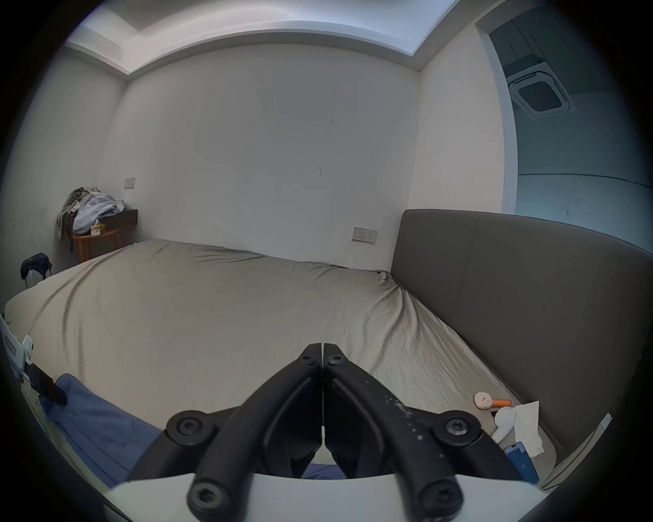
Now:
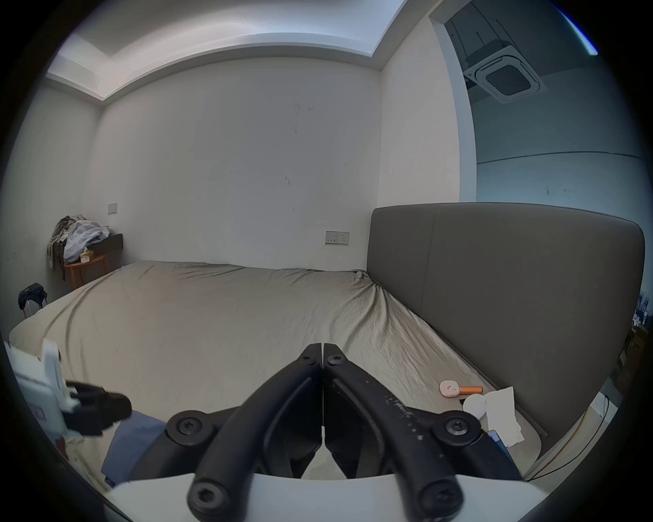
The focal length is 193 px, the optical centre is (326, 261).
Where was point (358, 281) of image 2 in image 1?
[383, 282]
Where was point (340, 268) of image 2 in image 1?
[364, 267]
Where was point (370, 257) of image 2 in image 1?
[396, 259]
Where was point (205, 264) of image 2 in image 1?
[223, 249]
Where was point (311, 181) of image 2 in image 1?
[343, 175]
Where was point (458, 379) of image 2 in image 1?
[489, 392]
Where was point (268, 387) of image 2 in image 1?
on the gripper
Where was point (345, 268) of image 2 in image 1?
[369, 267]
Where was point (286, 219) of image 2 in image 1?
[314, 210]
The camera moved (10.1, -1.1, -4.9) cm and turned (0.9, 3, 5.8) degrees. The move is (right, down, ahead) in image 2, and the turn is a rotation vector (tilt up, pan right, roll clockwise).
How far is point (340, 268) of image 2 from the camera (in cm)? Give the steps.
In image 1: (364, 267)
Lens distortion: small
Corrected for the turn = (364, 267) rotated by (-0.9, -3, -5.8) degrees = (354, 267)
Shift in x = 354 − 340 = 14 px
Pixels from centre = 354 − 326 = 28 px
Depth = (focal length × move right − pixels from centre × move ahead) / shift = (193 × 10.1 − 28 × (-4.9)) / 14 = (1949.3 − (-137.2)) / 14 = 2086.5 / 14 = 149.0 cm
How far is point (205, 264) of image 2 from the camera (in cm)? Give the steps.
In image 1: (223, 249)
Lens distortion: too large to triangulate
Depth by eye ≈ 126.4 cm
